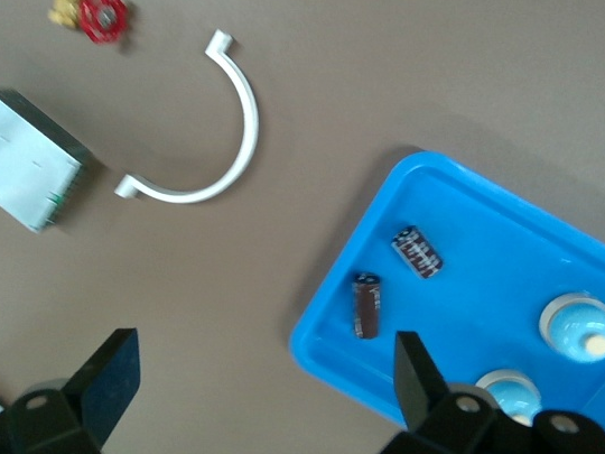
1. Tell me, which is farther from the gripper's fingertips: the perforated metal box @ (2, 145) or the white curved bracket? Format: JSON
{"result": "perforated metal box"}
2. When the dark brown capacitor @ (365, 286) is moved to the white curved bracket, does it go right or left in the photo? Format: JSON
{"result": "left"}
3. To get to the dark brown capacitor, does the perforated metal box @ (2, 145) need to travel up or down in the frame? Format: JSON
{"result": "down"}
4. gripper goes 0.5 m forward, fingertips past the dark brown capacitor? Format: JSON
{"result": true}
